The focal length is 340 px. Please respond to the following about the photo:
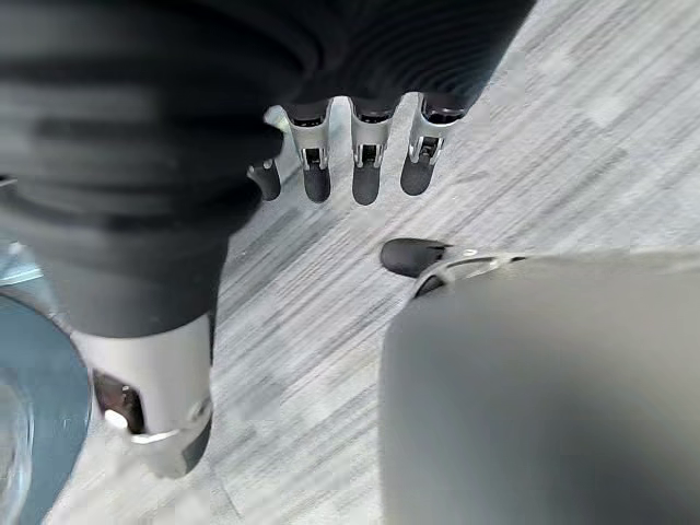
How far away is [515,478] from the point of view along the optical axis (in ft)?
0.467

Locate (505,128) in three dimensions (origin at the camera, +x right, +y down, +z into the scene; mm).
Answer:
(262, -232, 529)

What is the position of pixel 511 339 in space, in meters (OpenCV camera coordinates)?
(0.096, 0.032, 0.189)

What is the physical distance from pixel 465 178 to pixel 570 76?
0.204 meters

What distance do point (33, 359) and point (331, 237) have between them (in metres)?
0.429

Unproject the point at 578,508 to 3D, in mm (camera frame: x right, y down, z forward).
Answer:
(91, 85, 129)

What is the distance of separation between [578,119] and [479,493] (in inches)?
22.21

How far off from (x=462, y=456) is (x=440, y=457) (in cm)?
1.2

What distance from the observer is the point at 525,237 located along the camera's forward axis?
1.696ft

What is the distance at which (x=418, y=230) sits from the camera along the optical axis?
0.559 m

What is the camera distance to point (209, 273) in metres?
0.063

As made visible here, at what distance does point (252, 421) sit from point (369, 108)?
0.636m

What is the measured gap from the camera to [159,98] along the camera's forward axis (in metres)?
0.043

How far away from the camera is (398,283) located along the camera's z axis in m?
0.565

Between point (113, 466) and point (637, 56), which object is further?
point (113, 466)

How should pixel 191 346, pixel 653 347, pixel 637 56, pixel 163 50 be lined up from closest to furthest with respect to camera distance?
1. pixel 163 50
2. pixel 191 346
3. pixel 653 347
4. pixel 637 56

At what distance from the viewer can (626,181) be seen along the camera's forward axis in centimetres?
48.6

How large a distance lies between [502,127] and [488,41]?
543 millimetres

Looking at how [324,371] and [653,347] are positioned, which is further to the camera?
[324,371]

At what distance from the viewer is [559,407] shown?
153 millimetres

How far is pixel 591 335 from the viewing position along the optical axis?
0.555 ft

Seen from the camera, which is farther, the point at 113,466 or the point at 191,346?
the point at 113,466

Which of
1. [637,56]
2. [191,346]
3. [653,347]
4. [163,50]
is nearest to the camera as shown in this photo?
[163,50]
